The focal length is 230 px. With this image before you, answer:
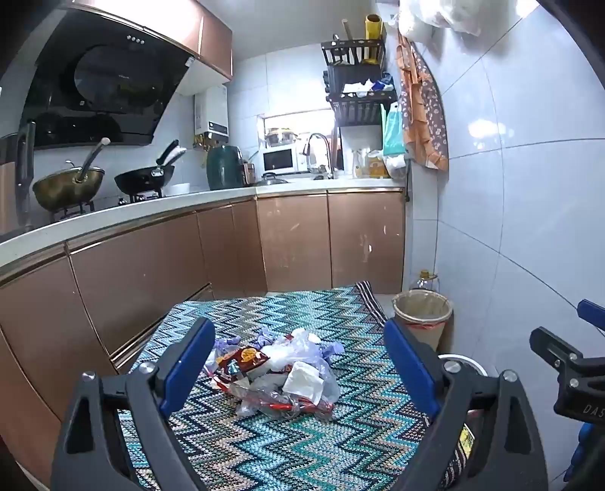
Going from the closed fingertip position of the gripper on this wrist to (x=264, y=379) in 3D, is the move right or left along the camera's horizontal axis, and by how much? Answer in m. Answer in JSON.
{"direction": "left", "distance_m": 0.056}

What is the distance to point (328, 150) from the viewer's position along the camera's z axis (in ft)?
5.672

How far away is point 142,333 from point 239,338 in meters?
0.369

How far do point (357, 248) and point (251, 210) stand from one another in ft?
2.241

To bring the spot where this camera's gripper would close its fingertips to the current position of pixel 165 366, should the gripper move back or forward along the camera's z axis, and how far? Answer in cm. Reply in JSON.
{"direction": "back", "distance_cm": 5.8}

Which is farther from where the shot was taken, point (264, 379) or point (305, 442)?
point (264, 379)

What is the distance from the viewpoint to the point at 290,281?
5.073 feet

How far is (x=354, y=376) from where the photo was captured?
36.0 cm

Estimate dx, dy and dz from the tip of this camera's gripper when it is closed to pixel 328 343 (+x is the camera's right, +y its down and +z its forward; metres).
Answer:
(0.063, 0.153, 0.332)

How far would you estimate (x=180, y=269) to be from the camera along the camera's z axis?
0.783 metres

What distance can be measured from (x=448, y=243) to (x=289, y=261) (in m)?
0.958

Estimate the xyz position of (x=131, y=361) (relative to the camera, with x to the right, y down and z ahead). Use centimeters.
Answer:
(-50.0, 31.8, 50.5)

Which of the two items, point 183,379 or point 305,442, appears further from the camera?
point 305,442

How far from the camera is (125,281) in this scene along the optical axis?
53.1 centimetres

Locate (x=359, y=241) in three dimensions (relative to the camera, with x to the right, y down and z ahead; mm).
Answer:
(360, -79, 1357)

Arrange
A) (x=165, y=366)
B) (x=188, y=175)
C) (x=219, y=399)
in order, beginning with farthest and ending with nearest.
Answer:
(x=188, y=175), (x=219, y=399), (x=165, y=366)

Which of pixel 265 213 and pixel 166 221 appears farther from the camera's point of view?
pixel 265 213

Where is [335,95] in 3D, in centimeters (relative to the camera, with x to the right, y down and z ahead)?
(20.9, -92.6, 111.1)

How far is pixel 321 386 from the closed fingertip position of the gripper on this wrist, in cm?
22.6

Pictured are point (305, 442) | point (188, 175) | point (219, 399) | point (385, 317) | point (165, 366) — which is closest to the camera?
point (165, 366)

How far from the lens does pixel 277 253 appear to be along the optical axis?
1505 mm

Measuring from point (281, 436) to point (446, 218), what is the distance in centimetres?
106.0

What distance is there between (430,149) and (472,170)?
1.025 feet

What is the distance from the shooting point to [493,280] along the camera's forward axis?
0.519 metres

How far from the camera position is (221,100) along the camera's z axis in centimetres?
159.7

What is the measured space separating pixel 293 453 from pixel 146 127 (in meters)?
1.521

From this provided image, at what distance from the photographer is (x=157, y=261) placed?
2.182ft
